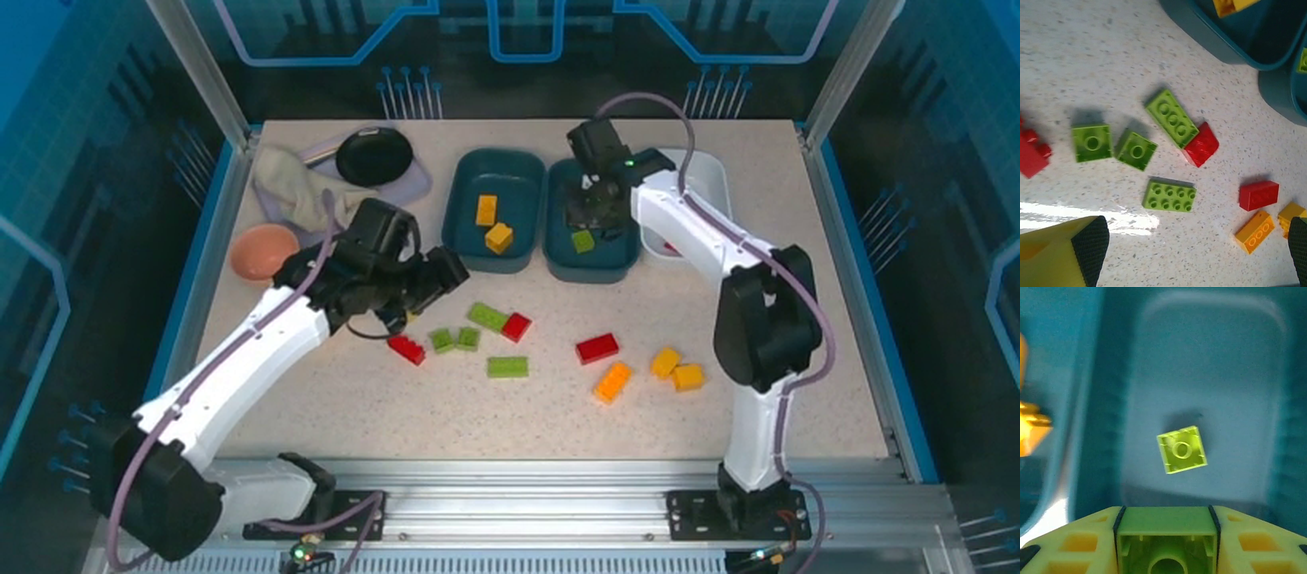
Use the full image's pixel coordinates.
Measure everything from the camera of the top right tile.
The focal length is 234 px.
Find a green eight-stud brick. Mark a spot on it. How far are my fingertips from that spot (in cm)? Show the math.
Where the fingertips would meet: pixel (1198, 228), depth ≈ 9.3 cm
Green eight-stud brick: pixel (1169, 196), depth ≈ 27.4 cm
Ahead = object depth - fingertip depth = 27.4 - 9.3 = 18.1 cm
Right of the fingertips ≈ -3.1 cm
Down from the fingertips ≈ 2.8 cm
Distance = √(ahead² + right² + down²) = √(18.1² + (-3.1)² + 2.8²) = 18.6 cm
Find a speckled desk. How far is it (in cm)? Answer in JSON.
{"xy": [1093, 47], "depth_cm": 21.2}
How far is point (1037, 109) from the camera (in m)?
0.199
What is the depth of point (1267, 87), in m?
0.308
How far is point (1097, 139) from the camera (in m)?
0.208
